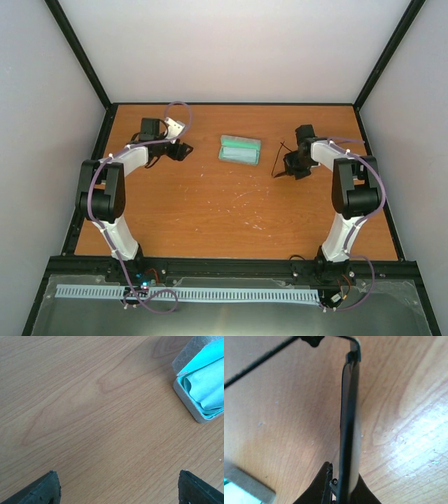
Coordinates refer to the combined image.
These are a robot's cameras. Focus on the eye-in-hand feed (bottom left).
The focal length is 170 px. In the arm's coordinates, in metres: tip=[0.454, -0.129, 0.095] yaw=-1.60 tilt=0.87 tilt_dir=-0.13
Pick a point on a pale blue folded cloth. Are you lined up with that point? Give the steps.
Pale blue folded cloth: at (222, 375)
Going straight down, the gripper lands at: (109, 489)
Offset right in the picture ≈ 0.151 m
Offset up in the picture ≈ 0.142 m
Picture right, in the arm's axes = (cos(yaw), sin(yaw)) = (cos(-1.60), sin(-1.60)) = (-0.029, -1.000)
Picture up, in the arm's axes = (-sin(yaw), cos(yaw)) = (1.000, -0.029)
Move = offset right × picture right + offset up × picture up = 0.151 × (-0.029, -1.000) + 0.142 × (1.000, -0.029) = (0.138, -0.155) m
New position = tip + move = (0.454, -0.129) + (0.138, -0.155) = (0.592, -0.284) m
Length of the move = √(0.138² + (-0.155)²) = 0.208 m
Lined up (within 0.02 m)? 0.208 ≥ 0.02, so no
